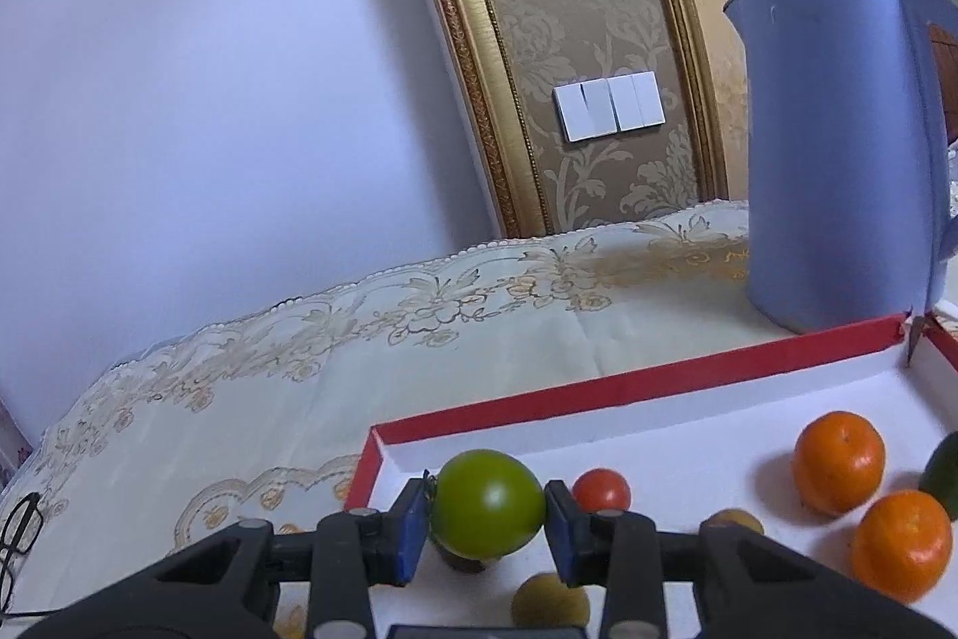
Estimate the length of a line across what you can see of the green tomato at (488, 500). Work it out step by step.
True span ≈ 3.2 cm
Edges: (488, 450), (488, 559)
Span in the image = 559 − 450 = 109 px
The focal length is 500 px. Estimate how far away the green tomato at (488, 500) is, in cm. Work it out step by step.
Depth = focal length × true span ÷ span in the image = 500 × 3.2 ÷ 109 = 14.7 cm
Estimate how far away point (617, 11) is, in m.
0.62
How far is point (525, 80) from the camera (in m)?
0.65
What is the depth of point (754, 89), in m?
0.25
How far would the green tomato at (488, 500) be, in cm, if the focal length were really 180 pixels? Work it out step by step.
Depth = focal length × true span ÷ span in the image = 180 × 3.2 ÷ 109 = 5.3 cm
